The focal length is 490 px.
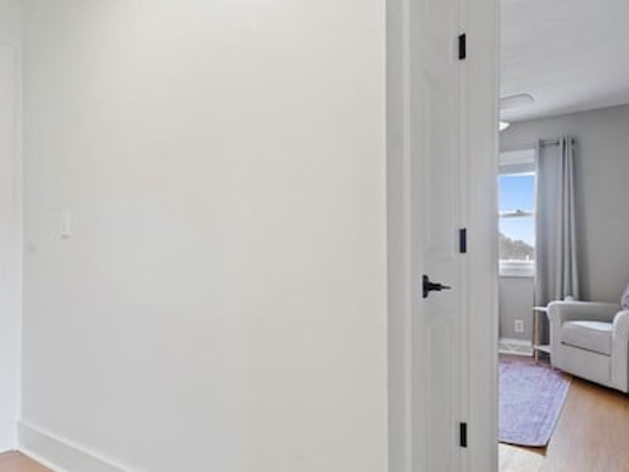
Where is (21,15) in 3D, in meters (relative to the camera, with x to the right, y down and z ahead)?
(-1.50, -1.13, 2.47)

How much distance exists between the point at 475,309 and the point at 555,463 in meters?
1.08

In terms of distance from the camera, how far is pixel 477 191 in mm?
1833

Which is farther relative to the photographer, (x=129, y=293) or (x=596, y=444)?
(x=596, y=444)

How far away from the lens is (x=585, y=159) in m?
4.89

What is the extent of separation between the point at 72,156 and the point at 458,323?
1.77 m

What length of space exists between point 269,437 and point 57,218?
57.5 inches

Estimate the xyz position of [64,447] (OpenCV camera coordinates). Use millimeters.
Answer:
(-1117, 944, 2064)

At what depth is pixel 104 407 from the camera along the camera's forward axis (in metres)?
1.91

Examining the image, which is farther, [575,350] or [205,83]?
[575,350]

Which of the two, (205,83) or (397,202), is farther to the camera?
(205,83)

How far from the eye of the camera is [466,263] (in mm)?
1818

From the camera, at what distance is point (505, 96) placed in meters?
4.35

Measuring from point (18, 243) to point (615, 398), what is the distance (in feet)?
12.8

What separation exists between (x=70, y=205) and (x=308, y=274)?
133cm

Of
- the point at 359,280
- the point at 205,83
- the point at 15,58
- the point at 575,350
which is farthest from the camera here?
the point at 575,350

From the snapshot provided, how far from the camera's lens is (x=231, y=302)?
152 cm

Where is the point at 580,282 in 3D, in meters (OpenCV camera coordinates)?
(2.58, 0.46, 4.85)

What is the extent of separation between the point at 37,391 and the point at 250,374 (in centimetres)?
144

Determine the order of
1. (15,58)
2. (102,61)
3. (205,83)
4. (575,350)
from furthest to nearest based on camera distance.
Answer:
1. (575,350)
2. (15,58)
3. (102,61)
4. (205,83)

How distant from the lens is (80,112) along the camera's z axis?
2.10m

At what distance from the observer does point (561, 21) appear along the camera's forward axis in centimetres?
307

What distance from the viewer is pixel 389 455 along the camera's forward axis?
120 cm
